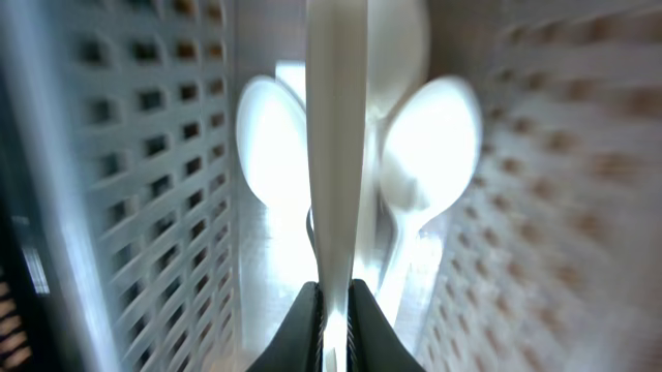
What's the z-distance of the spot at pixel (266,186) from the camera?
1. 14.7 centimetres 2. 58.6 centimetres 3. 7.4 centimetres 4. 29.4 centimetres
1. 14.7 centimetres

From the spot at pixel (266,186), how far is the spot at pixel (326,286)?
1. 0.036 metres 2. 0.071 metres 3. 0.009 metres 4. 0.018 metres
2. 0.071 metres

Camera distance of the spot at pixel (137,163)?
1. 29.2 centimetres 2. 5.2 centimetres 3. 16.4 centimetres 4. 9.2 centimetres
4. 9.2 centimetres

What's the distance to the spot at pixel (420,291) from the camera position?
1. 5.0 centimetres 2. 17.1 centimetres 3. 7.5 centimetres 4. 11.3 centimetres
2. 17.1 centimetres

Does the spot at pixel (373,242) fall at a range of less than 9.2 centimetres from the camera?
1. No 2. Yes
1. No

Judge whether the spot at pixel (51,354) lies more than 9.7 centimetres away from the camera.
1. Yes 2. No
1. Yes

